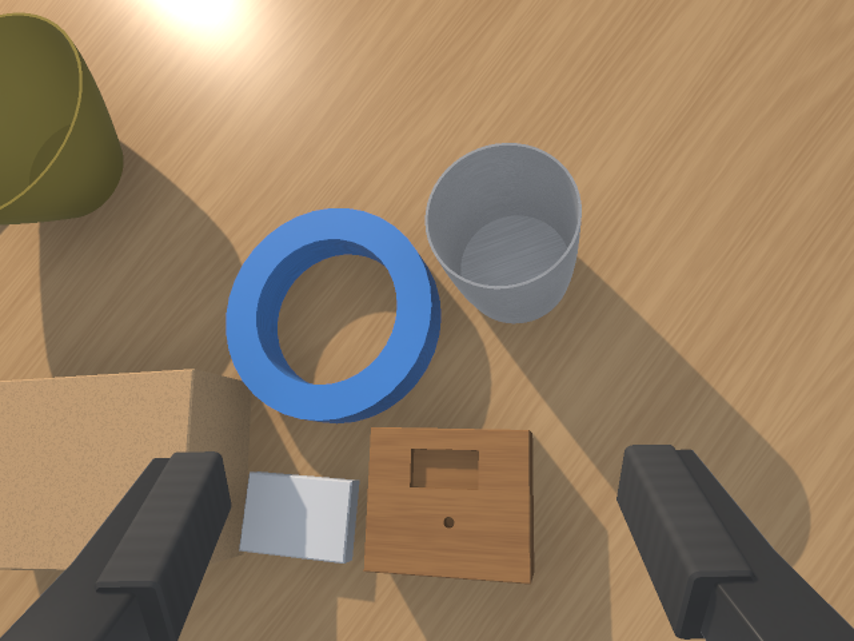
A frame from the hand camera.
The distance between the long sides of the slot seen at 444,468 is 1.7 centimeters.
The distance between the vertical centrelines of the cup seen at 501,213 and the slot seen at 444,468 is 10.4 centimeters.
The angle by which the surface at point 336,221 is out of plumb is 90 deg.
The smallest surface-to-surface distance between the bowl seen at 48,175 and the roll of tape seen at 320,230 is 10.5 centimeters.
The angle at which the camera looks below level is 72 deg.
